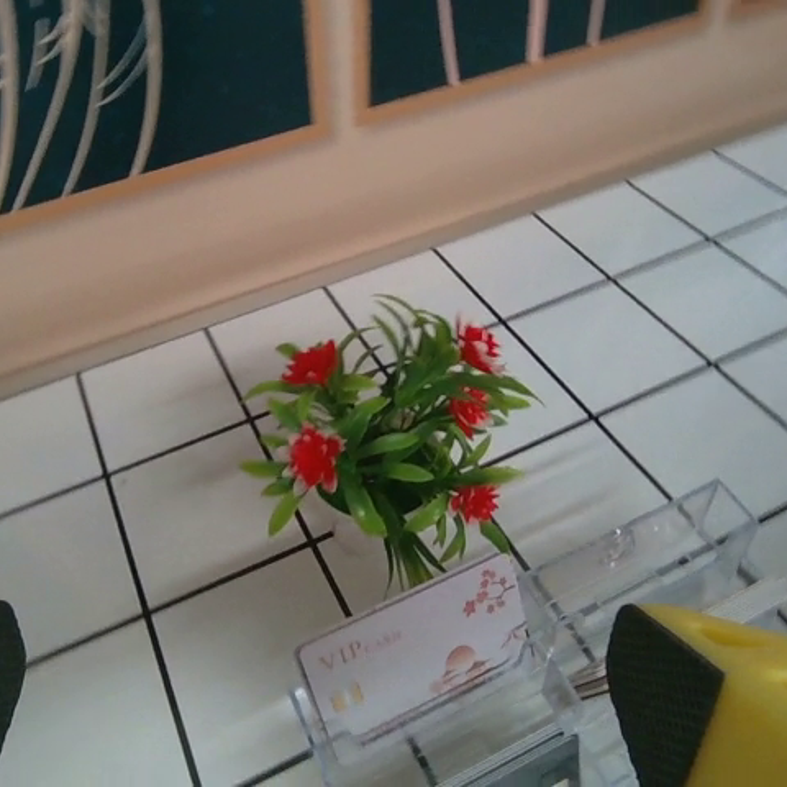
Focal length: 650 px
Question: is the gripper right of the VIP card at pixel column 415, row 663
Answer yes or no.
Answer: No

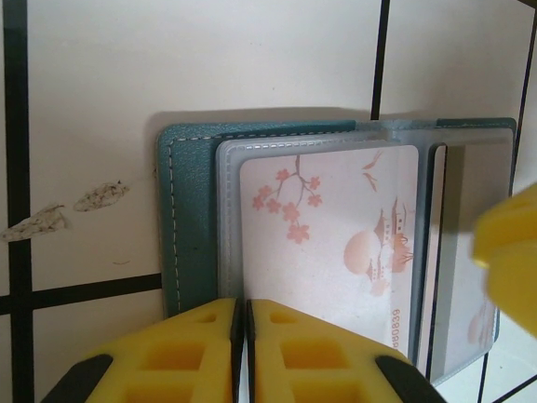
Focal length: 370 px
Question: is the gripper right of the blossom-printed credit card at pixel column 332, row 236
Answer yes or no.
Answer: No

